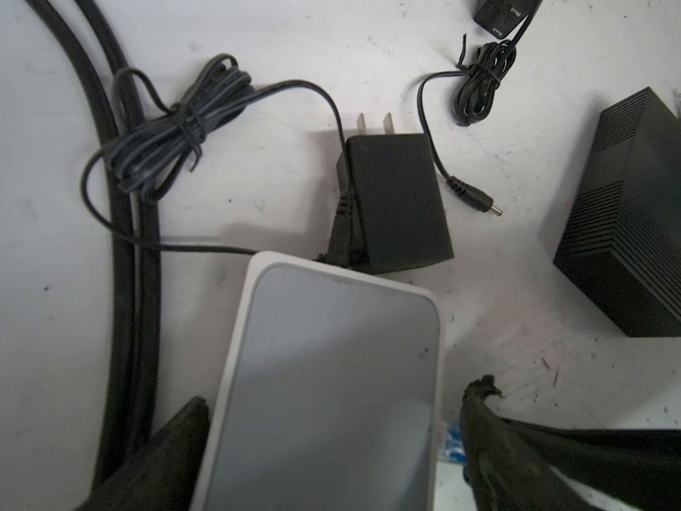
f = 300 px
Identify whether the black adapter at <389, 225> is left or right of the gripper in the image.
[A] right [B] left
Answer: [A]
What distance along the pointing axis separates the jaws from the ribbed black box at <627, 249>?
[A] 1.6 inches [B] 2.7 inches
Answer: [B]
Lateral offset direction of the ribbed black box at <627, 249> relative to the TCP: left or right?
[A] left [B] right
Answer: [B]
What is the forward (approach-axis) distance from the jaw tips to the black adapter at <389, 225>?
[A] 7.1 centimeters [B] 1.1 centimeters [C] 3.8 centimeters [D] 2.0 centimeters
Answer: [C]
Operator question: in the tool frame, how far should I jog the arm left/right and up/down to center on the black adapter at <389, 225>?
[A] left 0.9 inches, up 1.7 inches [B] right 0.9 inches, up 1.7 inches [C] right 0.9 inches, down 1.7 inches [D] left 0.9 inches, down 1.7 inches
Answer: [B]
